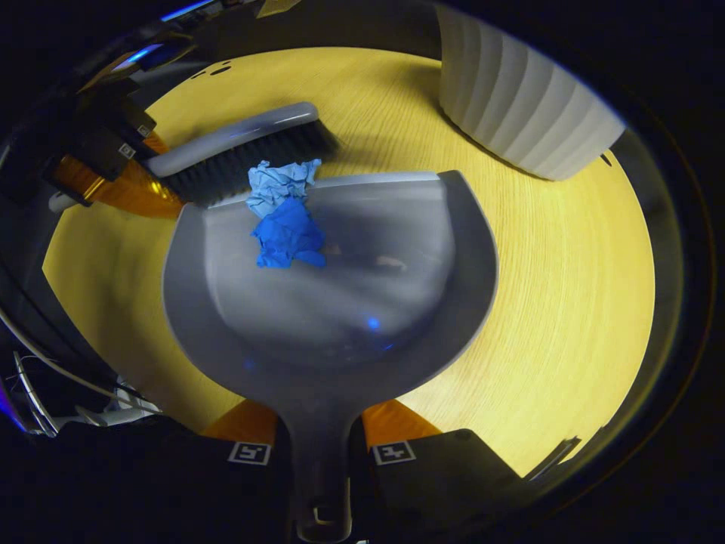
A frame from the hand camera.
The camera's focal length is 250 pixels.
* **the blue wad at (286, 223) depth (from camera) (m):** 0.160
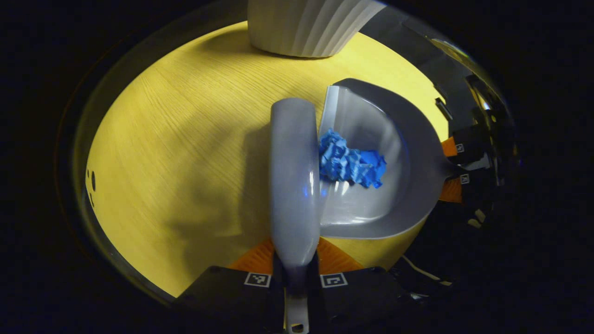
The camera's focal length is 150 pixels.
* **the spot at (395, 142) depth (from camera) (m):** 0.175
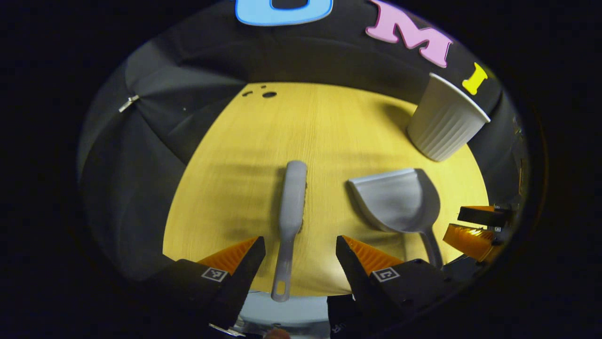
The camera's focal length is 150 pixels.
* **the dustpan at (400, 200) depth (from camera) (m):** 0.270
